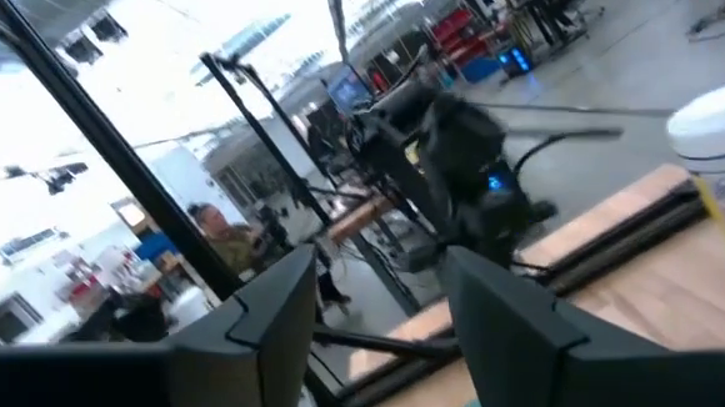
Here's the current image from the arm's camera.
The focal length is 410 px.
Input: I need the actual distance from the surface at (76, 157) to the surface at (400, 398), not the on-screen one.
Output: 4.42 metres
Input: Taking depth into account, what's the distance between the surface at (596, 262) and the surface at (331, 13)?
Output: 4.52 metres
Input: Find the distance between the surface at (171, 176) and the surface at (460, 312).
Output: 4.48 metres
Input: I want to know how far the surface at (310, 15) is from the camera.
Output: 4.48 metres
Input: quick check: the surface at (460, 312) or the surface at (400, 398) closer to cam?
Output: The surface at (460, 312)
Input: Which object, the surface at (331, 13) or the surface at (76, 157), has more distance to the camera?
Output: The surface at (331, 13)
Input: depth from camera for the surface at (171, 176)
Output: 4.10 metres
Input: Quick one: depth of the surface at (596, 262)?
Output: 0.65 metres
